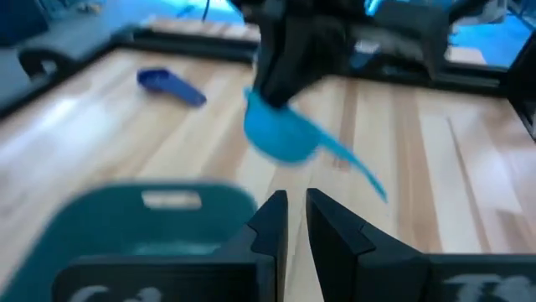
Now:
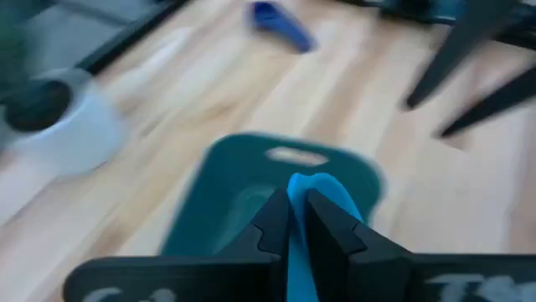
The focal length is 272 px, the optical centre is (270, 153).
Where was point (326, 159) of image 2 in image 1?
[201, 195]
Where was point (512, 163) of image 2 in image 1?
[388, 174]
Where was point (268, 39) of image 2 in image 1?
[160, 100]
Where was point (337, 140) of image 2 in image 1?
[231, 181]
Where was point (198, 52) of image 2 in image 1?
[83, 119]
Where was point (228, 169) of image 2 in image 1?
[95, 230]
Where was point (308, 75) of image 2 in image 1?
[200, 126]
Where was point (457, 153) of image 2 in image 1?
[343, 173]
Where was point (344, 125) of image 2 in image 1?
[237, 166]
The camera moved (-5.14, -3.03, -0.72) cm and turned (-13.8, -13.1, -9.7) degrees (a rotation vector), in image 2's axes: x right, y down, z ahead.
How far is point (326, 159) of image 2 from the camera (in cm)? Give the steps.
Match in image 1: (201, 195)
Lens distortion: small
Corrected for the turn = (201, 195) rotated by (13.8, 13.1, 9.7) degrees = (264, 122)
Disparity in x = 264 - 326 = -62 px
Pixels from centre = 264 - 270 = -6 px
Depth = (focal length * move right - pixels from centre * move ahead) / disparity = (272 * (-5.14) - (-6) * (-0.72)) / (-62) = (-1398.08 - 4.32) / (-62) = -1402.4 / (-62) = 22.6 cm
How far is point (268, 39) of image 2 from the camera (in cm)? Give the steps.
Match in image 1: (160, 100)
Lens distortion: small
Corrected for the turn = (160, 100) rotated by (13.8, 13.1, 9.7) degrees = (237, 19)
Disparity in x = 237 - 268 = -31 px
Pixels from centre = 237 - 270 = -33 px
Depth = (focal length * move right - pixels from centre * move ahead) / disparity = (272 * (-5.14) - (-33) * (-0.72)) / (-31) = (-1398.08 - 23.76) / (-31) = -1421.84 / (-31) = 45.9 cm
